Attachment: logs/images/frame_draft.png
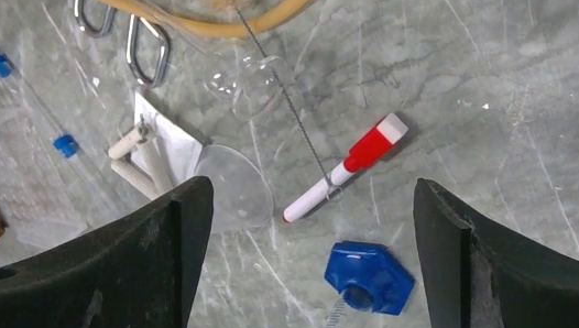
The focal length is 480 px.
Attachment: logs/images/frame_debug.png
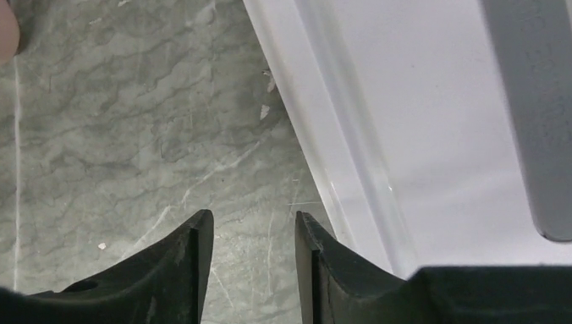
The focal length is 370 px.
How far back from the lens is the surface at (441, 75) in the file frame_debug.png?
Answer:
Around 6.5 in.
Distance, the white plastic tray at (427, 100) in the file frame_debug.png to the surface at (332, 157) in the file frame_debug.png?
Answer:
I'd say 2.0 in.
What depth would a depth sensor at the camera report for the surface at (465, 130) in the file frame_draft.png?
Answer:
Roughly 8.1 in.
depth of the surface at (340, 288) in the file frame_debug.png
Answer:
Its depth is about 2.8 in.
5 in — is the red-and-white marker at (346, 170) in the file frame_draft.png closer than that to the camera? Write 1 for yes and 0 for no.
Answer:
0
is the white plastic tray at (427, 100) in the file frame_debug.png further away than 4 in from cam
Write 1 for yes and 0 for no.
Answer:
1
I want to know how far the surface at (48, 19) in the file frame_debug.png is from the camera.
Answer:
6.8 in or so.
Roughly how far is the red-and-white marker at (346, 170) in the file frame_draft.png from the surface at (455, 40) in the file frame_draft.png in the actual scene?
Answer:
They're about 3.4 in apart.
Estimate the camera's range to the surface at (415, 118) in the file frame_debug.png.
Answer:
Maybe 6.7 in.
